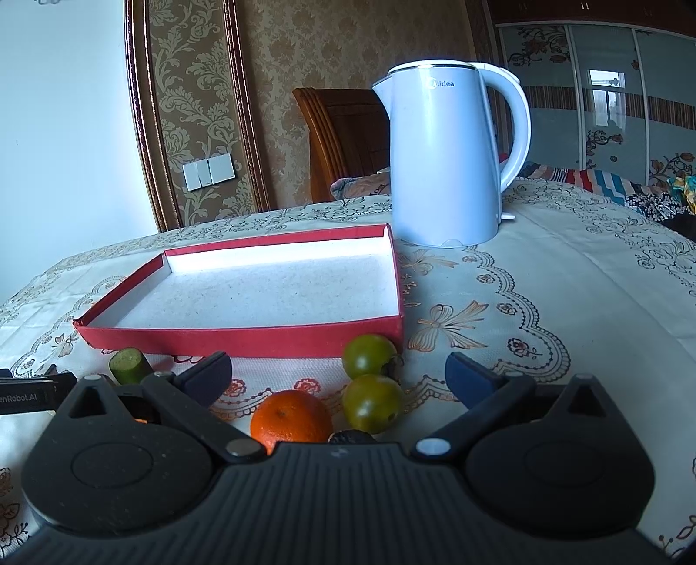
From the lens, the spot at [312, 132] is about 1159 mm away.
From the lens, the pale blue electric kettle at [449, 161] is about 347 mm away.
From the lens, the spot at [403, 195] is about 396 mm away.
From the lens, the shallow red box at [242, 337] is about 223 mm away.
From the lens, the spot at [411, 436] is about 157 mm away.
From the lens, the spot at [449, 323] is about 242 mm away.
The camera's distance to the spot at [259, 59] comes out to 1011 mm.
